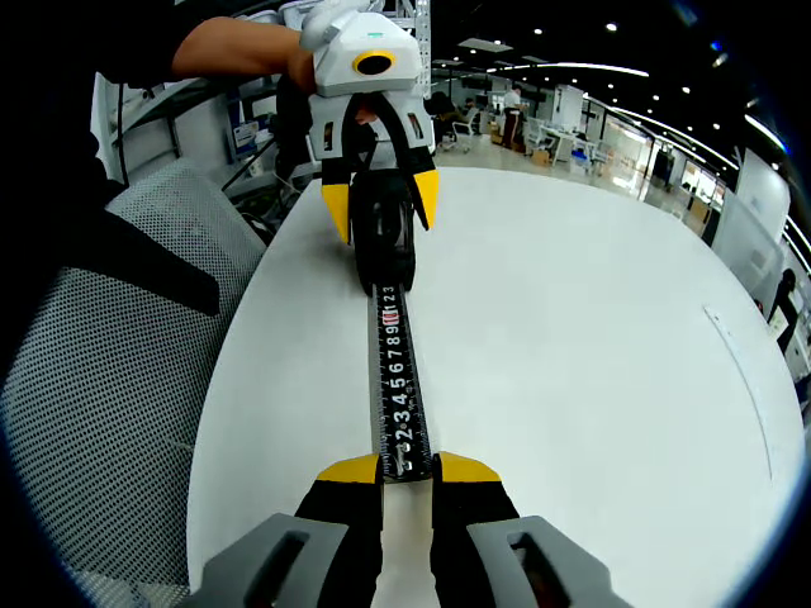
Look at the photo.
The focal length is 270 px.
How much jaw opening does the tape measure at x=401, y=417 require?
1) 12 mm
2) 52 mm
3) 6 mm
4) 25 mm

4

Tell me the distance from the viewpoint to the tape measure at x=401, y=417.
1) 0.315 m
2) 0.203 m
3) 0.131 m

3

